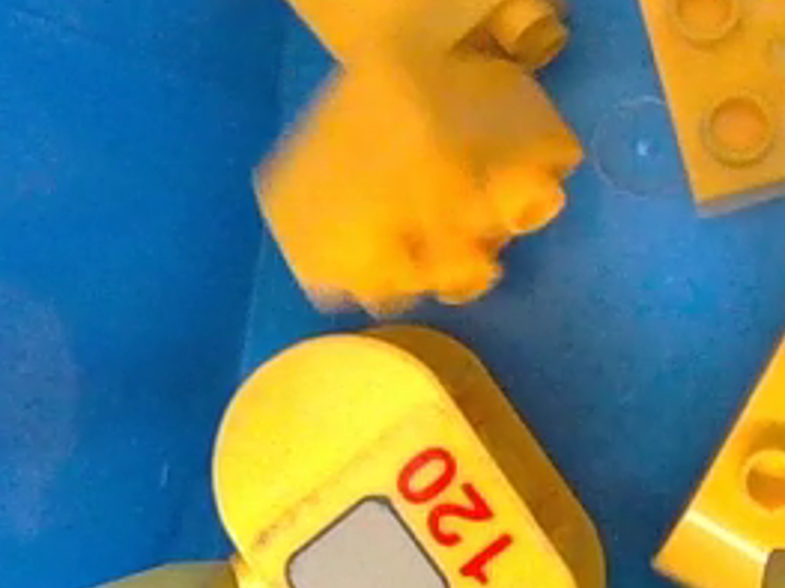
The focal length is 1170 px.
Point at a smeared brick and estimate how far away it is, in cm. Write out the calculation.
Pixel: (416, 171)
Edges: (321, 97), (497, 258)
Apparent span = √((497 − 321)² + (258 − 97)²) = 239 px
True span ≈ 3.2 cm
Depth = focal length × true span / apparent span = 1170 × 3.2 / 239 = 15.7 cm
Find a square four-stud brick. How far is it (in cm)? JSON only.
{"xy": [783, 58], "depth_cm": 15.1}
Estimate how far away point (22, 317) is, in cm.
13.7
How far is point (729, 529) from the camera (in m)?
0.166
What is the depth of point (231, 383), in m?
0.194
